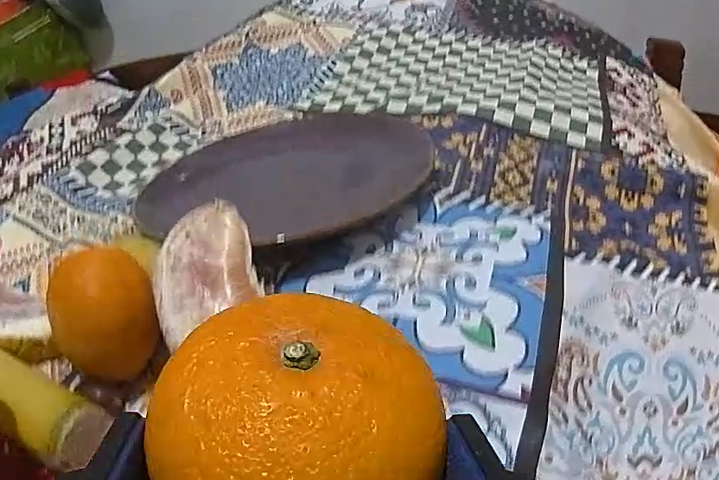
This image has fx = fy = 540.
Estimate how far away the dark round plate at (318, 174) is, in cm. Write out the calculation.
Real span ≈ 18.8 cm
Edge pixels: (138, 222), (432, 146)
Span in pixels = √((432 − 138)² + (222 − 146)²) = 304 px
Distance = focal length × real span ÷ span in pixels = 540 × 18.8 ÷ 304 = 33.4 cm
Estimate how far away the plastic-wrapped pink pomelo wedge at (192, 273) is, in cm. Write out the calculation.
Real span ≈ 4.7 cm
Edge pixels: (156, 297), (249, 238)
Span in pixels = √((249 − 156)² + (297 − 238)²) = 110 px
Distance = focal length × real span ÷ span in pixels = 540 × 4.7 ÷ 110 = 23.1 cm
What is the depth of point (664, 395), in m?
0.191
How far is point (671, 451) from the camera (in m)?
0.174
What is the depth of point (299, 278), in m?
0.271
